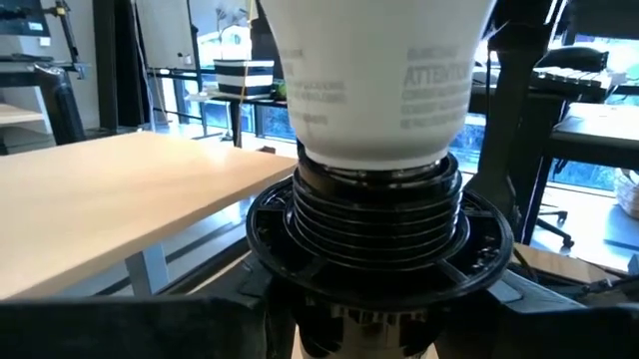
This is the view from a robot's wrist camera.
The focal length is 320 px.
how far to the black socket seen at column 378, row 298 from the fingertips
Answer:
4.8 centimetres
